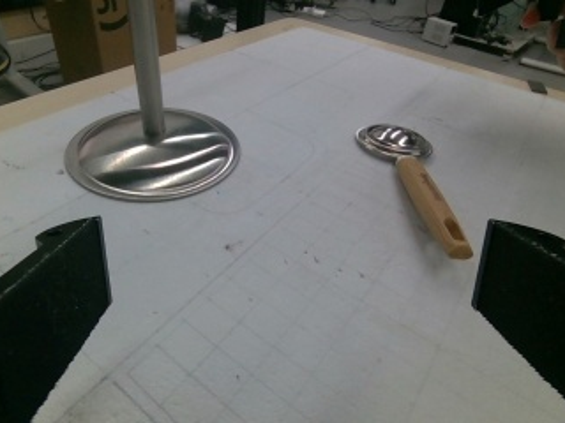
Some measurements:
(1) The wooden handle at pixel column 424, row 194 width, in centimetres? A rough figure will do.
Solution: 2 centimetres.
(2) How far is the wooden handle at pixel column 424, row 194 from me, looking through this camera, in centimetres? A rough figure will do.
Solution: 28 centimetres.
